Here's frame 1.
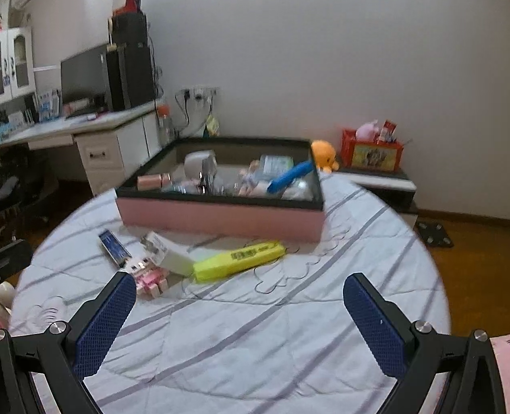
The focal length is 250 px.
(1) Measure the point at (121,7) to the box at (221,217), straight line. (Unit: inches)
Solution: Around 56.0 inches
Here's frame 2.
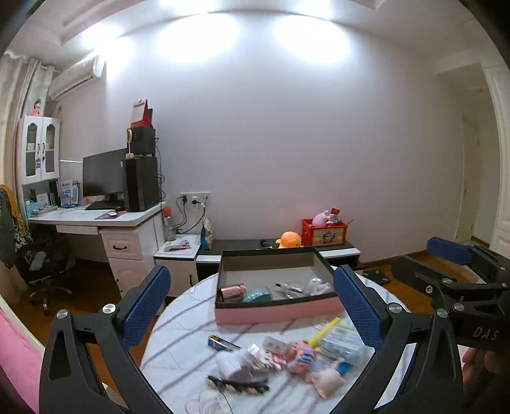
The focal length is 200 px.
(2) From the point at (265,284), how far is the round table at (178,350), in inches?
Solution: Around 11.1 inches
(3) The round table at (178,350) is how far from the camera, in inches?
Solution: Around 10.4 inches
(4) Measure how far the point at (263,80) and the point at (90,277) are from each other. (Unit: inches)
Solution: Around 98.2 inches
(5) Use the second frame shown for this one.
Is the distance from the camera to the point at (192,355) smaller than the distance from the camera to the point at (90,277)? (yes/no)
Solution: Yes
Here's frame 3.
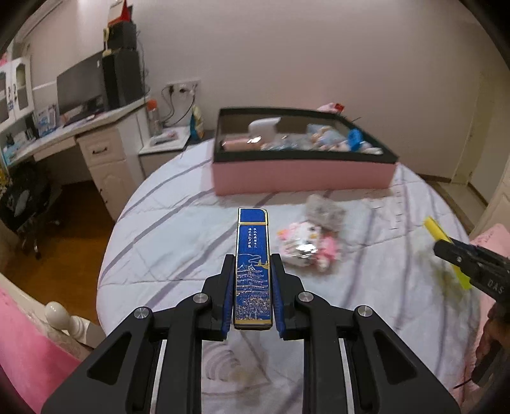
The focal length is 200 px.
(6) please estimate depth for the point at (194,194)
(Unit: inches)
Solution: Around 9.5 inches
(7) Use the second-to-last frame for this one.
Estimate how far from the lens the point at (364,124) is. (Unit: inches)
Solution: Around 56.4 inches
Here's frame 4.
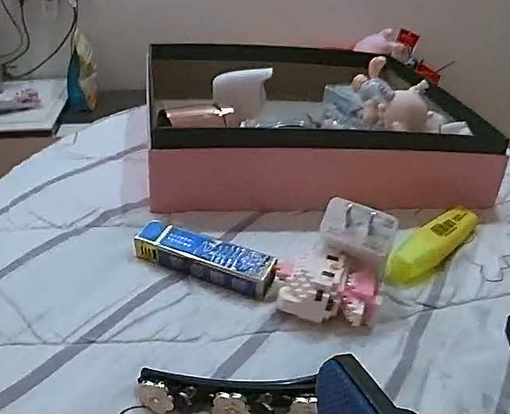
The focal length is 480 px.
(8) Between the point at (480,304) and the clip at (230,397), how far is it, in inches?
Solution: Around 6.8 inches
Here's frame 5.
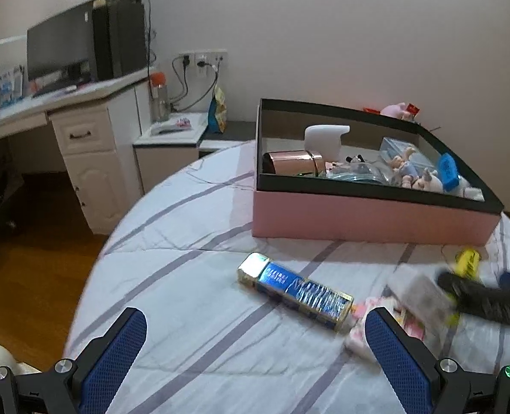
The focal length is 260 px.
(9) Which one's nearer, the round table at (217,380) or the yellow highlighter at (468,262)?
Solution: The round table
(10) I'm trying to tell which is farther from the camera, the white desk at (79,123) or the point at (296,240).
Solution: The white desk at (79,123)
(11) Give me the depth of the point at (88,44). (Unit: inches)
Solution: Around 32.0 inches
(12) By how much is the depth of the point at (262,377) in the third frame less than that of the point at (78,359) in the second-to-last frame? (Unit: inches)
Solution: 4.0 inches
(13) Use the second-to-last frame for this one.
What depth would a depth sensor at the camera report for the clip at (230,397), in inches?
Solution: Around 7.0 inches
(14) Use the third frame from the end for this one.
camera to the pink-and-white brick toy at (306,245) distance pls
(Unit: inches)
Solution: Around 6.3 inches
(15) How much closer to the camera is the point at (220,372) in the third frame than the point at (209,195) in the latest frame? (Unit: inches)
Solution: 6.5 inches
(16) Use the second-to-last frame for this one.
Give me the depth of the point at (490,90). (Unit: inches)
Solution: Around 67.1 inches
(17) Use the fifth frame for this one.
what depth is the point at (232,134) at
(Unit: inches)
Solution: Around 47.7 inches
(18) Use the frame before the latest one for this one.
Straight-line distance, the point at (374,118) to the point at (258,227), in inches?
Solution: Around 6.0 inches
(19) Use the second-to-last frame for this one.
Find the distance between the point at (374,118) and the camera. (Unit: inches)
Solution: Around 15.4 inches
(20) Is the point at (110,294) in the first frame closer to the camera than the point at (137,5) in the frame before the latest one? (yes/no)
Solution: Yes
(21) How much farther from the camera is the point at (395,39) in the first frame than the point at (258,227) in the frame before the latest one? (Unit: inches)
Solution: 27.6 inches
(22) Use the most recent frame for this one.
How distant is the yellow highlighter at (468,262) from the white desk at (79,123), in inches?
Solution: Around 45.5 inches
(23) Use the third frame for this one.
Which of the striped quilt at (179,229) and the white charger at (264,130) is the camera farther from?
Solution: The white charger
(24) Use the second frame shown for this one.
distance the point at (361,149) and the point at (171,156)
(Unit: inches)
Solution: Around 63.6 inches
